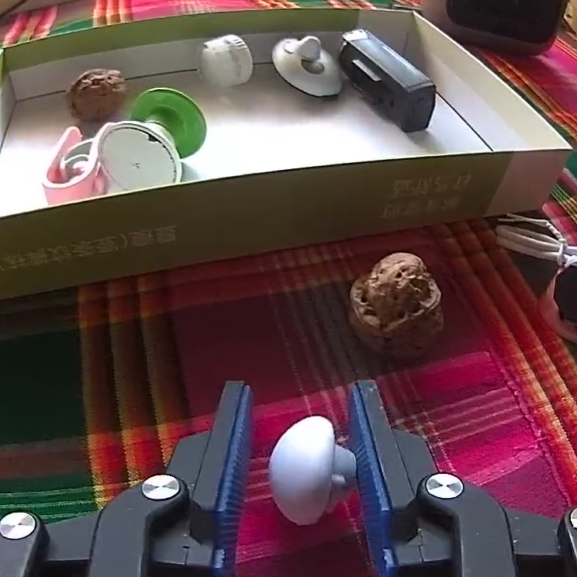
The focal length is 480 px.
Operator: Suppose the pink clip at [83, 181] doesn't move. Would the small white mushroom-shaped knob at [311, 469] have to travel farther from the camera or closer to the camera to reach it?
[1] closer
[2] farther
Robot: [2]
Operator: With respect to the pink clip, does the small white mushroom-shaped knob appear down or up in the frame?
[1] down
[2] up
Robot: [1]
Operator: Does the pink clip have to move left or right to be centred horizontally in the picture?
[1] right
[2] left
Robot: [1]
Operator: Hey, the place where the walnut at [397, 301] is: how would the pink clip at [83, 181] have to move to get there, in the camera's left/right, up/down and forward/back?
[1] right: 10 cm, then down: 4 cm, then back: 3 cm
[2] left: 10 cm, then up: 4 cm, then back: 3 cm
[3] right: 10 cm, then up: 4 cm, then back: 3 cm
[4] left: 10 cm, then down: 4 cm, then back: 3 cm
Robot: [1]
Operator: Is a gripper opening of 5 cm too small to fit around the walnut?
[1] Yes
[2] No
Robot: [2]
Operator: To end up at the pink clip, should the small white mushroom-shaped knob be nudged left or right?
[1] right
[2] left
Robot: [2]
